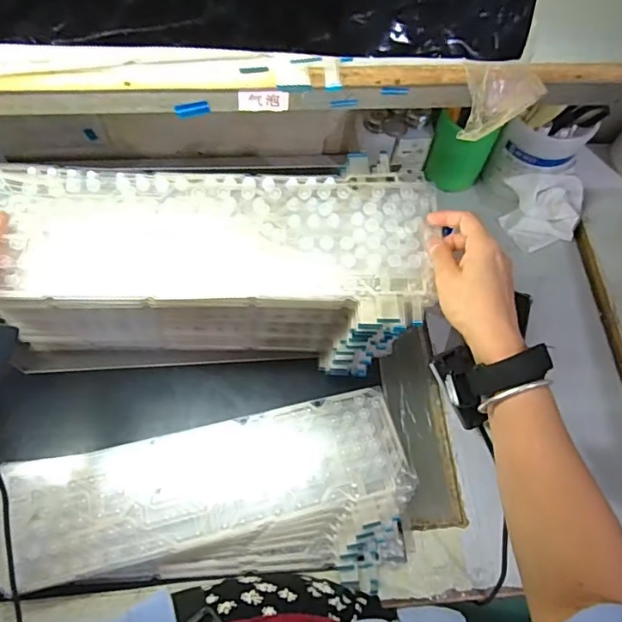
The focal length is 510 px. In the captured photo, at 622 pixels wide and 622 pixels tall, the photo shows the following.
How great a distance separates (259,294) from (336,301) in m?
0.075

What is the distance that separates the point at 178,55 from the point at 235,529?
17.30 inches

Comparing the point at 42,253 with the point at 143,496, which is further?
the point at 143,496

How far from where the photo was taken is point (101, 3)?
0.614 ft

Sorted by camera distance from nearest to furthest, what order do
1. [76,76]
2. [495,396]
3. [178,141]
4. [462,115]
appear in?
[76,76]
[495,396]
[462,115]
[178,141]

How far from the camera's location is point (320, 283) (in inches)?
18.59

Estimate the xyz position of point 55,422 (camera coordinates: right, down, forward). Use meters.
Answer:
(-0.314, 0.138, 0.611)

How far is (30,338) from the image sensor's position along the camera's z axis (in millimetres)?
573

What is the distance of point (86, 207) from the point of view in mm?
486

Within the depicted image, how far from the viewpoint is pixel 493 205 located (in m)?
0.787

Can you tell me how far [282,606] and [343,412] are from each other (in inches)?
8.91

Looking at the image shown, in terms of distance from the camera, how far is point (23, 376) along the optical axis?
625 millimetres

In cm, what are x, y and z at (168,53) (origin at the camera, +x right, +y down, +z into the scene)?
(-9.7, -17.2, 35.2)

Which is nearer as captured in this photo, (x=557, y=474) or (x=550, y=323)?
(x=557, y=474)

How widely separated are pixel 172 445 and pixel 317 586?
21.7 centimetres

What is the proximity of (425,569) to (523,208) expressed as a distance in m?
0.507

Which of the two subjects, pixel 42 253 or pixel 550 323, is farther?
pixel 550 323

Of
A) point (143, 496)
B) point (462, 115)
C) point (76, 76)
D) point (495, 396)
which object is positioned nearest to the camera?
point (76, 76)

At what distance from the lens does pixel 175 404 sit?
2.040 ft

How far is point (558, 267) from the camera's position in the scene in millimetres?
749

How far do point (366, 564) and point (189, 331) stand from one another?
0.329 meters

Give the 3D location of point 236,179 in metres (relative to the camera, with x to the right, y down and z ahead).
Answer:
(-0.075, -0.129, 0.514)

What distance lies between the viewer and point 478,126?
0.726 feet
